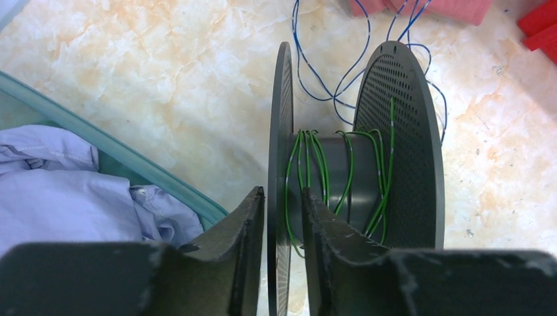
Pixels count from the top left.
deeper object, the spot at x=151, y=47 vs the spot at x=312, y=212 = The spot at x=151, y=47.
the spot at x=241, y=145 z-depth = 31.3cm.
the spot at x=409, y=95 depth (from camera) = 14.6cm.
